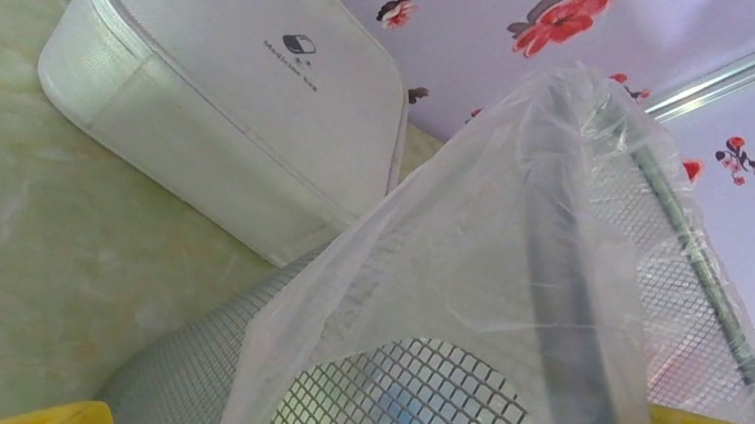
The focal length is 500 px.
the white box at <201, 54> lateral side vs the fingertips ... left
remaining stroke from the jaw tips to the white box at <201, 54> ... 25.4 cm
